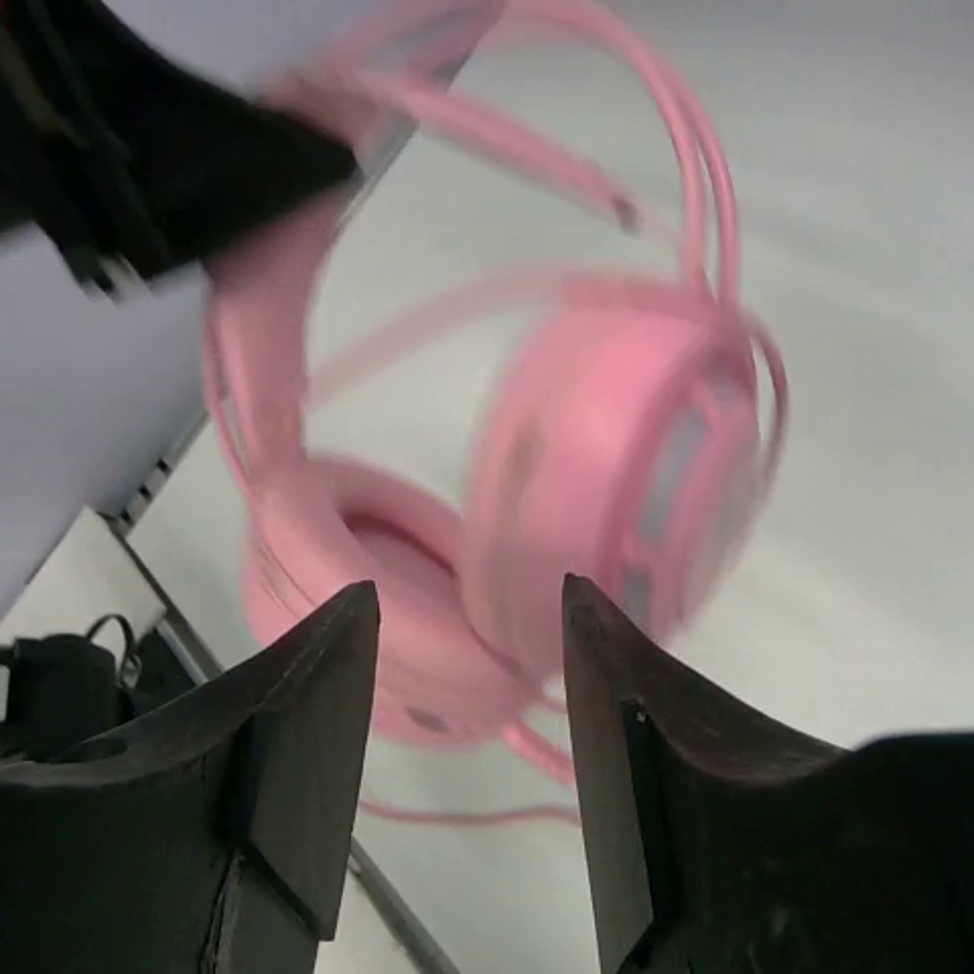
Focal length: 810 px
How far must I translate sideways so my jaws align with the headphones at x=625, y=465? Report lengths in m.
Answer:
right 0.033
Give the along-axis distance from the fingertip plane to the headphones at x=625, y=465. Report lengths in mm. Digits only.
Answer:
35
